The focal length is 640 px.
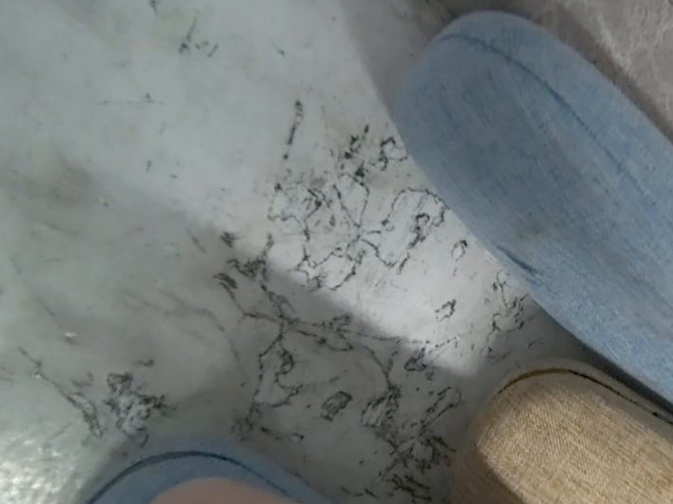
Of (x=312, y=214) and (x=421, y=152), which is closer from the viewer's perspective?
(x=421, y=152)

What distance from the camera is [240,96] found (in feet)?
0.563

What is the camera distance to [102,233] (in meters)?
0.171

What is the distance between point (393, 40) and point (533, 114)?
0.060 meters

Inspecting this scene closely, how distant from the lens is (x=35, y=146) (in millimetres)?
167

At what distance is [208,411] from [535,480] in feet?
0.288

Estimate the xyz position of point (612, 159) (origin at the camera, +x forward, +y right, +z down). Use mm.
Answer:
(125, 57, -18)

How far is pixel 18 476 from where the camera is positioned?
175 mm

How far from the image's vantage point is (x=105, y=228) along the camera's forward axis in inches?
6.74

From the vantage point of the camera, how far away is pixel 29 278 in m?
0.170

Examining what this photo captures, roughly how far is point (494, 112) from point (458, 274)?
0.064 m

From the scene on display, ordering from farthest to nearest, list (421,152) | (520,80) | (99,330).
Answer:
(99,330)
(421,152)
(520,80)

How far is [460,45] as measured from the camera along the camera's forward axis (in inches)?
5.25

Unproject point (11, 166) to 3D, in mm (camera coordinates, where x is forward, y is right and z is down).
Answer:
(167, -67, -16)

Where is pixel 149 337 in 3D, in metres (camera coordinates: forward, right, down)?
(0.175, -0.043, 0.021)

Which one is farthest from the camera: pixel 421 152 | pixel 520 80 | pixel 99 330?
pixel 99 330

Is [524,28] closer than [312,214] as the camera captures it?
Yes

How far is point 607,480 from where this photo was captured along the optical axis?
6.11 inches

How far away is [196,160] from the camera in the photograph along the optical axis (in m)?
0.172

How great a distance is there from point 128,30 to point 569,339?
0.457ft

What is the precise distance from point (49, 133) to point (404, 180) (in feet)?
0.266

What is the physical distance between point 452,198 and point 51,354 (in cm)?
10.0

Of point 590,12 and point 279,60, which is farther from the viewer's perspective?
point 279,60
